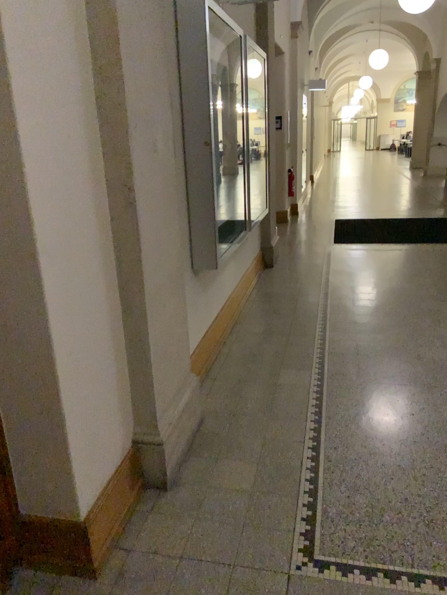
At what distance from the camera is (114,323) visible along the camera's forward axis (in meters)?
2.00

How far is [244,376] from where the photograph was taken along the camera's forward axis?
10.5 ft

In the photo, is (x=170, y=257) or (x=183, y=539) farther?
(x=170, y=257)

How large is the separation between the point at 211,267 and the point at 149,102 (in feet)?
4.53

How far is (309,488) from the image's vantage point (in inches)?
85.7

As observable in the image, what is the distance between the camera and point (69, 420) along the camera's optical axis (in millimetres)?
1683

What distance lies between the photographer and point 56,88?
153cm

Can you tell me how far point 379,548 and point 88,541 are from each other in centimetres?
107

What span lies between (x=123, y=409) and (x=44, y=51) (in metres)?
1.38

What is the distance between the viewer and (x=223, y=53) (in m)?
3.43

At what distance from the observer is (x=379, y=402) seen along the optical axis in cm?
282

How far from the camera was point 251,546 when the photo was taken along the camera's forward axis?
187cm

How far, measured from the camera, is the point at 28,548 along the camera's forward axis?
181cm

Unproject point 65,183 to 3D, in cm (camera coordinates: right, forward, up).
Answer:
(-51, 160, 35)

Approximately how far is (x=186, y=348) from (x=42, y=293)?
53.9 inches

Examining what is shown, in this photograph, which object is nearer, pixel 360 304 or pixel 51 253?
pixel 51 253

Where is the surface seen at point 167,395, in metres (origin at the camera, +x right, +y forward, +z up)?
(-0.25, 2.31, -0.48)

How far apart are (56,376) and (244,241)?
120 inches

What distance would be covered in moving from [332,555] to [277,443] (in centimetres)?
72

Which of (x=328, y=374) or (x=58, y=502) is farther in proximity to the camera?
(x=328, y=374)

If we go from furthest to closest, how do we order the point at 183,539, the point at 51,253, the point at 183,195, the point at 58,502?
the point at 183,195
the point at 183,539
the point at 58,502
the point at 51,253

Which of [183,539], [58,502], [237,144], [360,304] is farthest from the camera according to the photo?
[360,304]

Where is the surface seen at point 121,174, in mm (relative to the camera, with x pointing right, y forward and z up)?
(-378, 1849, 435)
